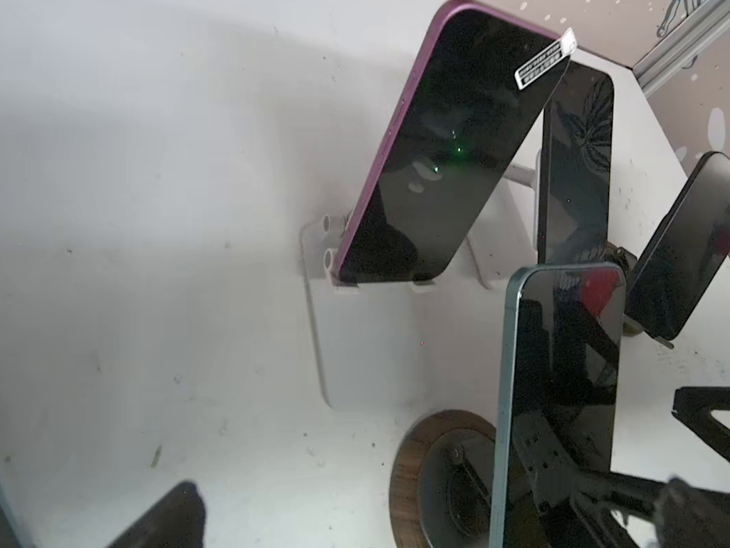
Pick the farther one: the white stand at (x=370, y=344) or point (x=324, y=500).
the white stand at (x=370, y=344)
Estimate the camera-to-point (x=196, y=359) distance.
25.2 cm
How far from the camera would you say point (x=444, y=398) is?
30.2 cm
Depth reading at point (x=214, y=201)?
29.0 cm
